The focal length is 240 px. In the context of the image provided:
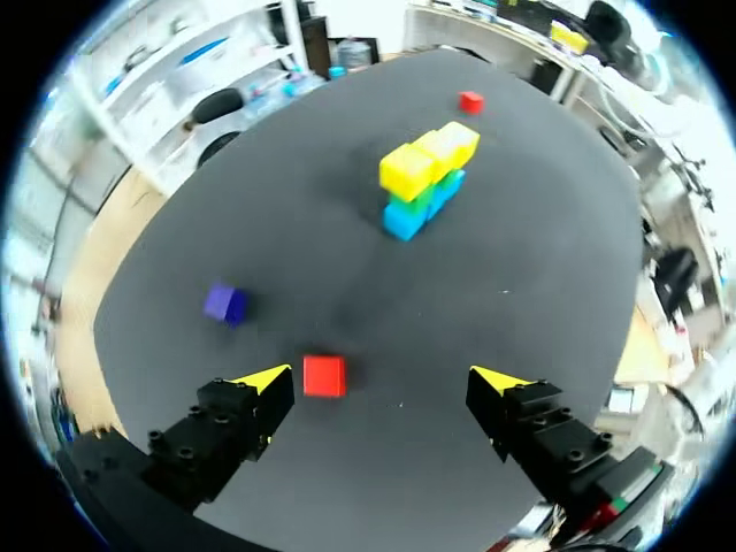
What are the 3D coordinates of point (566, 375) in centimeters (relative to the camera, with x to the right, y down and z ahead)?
(20.9, 10.5, 19.5)

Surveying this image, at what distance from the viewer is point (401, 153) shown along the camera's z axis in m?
0.167

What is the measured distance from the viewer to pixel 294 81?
915 mm

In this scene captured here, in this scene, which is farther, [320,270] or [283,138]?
[283,138]

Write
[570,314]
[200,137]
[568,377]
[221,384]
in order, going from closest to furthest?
[221,384] < [568,377] < [570,314] < [200,137]

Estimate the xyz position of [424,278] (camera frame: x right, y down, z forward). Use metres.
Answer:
(0.044, -0.002, 0.230)

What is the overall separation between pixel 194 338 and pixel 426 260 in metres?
0.267

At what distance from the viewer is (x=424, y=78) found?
0.364 meters

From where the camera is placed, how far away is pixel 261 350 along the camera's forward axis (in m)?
0.207

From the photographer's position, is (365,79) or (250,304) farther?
(365,79)

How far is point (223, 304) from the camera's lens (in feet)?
0.627

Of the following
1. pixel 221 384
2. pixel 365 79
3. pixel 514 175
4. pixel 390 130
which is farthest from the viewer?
pixel 365 79

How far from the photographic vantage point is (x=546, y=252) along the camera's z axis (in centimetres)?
24.1

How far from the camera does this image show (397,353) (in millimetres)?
208

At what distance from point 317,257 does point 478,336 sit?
176mm

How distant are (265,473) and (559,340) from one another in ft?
1.121

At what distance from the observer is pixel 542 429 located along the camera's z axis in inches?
1.93

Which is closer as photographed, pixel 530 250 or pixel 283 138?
pixel 530 250

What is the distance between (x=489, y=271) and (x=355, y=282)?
0.136 m

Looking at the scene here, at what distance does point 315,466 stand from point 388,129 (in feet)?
1.371

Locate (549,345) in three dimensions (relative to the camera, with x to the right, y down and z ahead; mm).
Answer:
(183, 69, 207)

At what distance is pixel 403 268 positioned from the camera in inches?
9.20

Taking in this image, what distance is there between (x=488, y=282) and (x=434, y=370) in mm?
104
